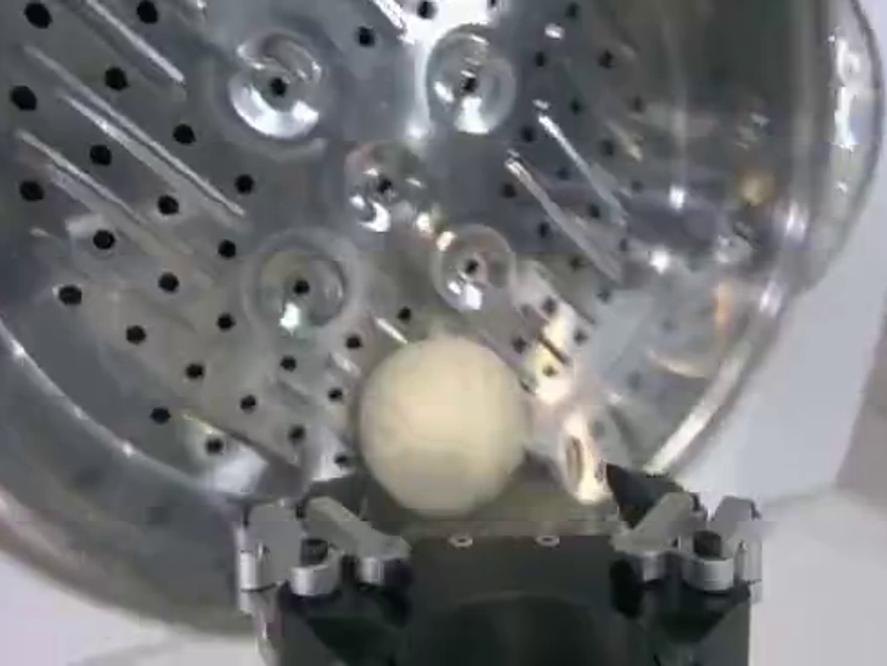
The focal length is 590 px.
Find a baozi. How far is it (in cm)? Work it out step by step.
Location: (438, 426)
Edge pixels: (382, 364), (504, 486)
Size in the image = √((504 - 382)² + (486 - 364)²) = 173 px
Physical size ≈ 6.9 cm
Distance from the camera = focal length × physical size / size in the image = 590 × 6.9 / 173 = 23.5 cm
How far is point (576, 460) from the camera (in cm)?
25.8
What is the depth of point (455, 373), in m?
0.231
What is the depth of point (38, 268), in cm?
19.4
